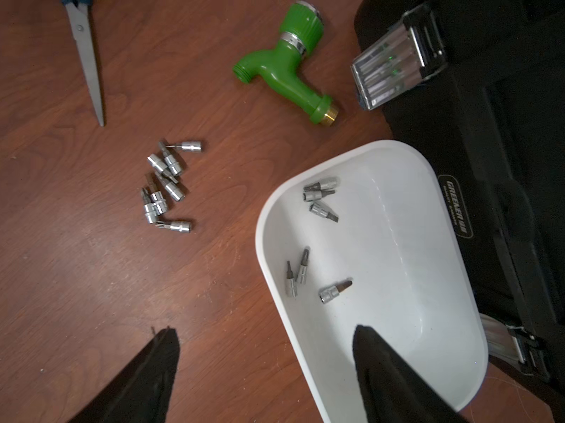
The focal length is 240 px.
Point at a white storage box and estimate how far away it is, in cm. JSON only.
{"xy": [398, 263], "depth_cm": 26.8}
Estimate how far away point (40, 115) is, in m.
0.21
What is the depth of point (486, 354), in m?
0.22
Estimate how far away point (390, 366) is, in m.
0.07
